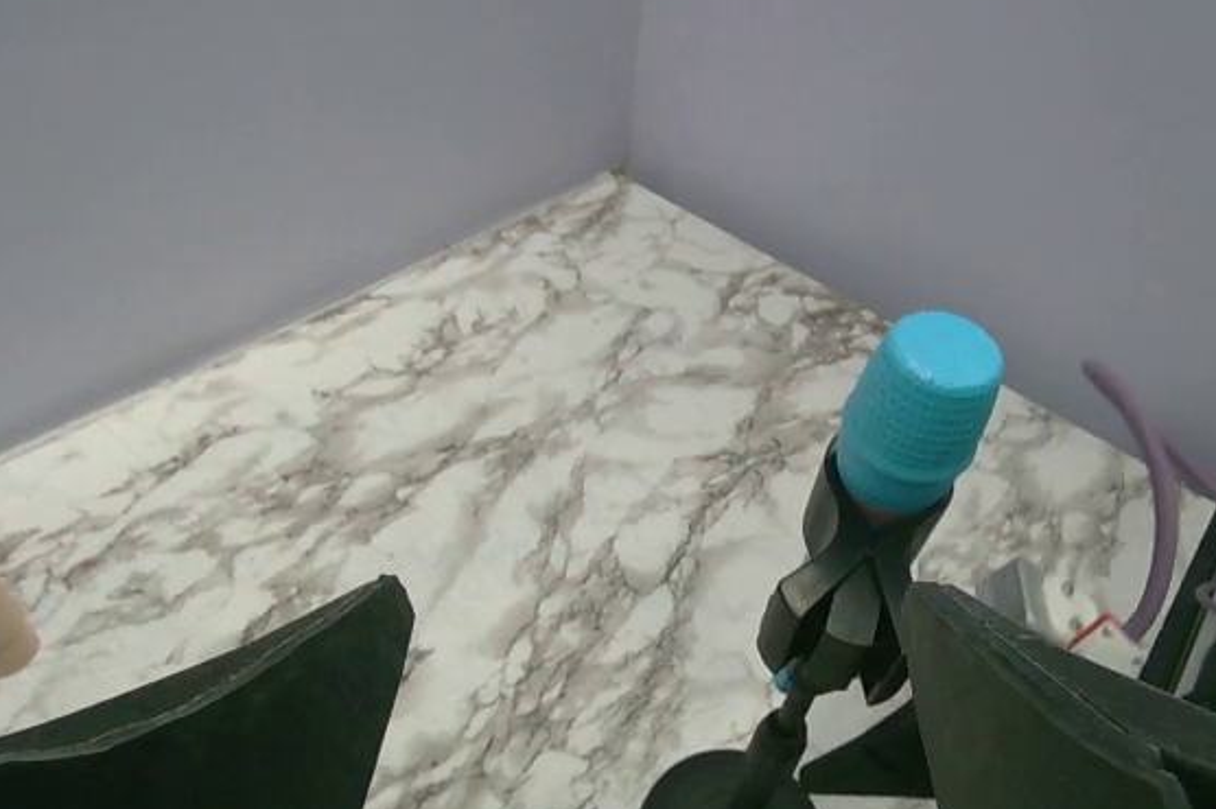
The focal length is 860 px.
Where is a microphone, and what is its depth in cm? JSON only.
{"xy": [921, 401], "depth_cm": 25.1}
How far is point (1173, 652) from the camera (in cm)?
63.3
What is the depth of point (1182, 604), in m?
0.666
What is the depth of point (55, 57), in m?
0.503
